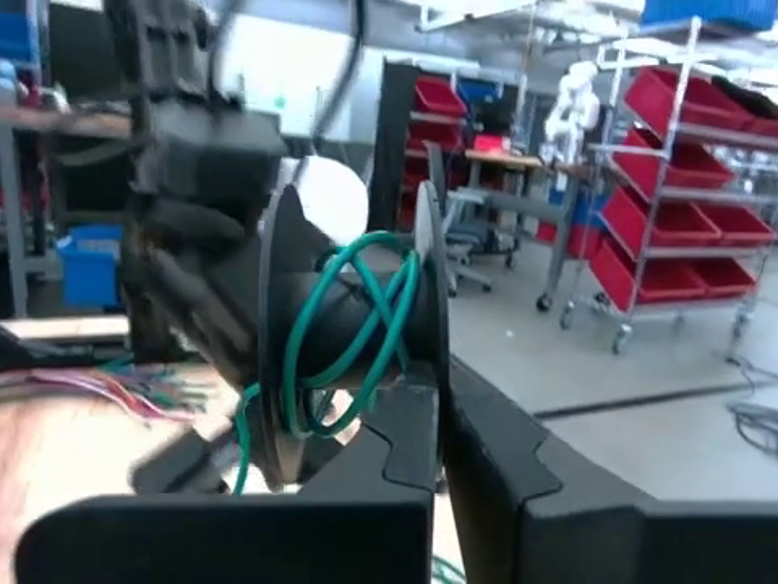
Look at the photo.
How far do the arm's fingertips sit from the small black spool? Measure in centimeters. 2.5
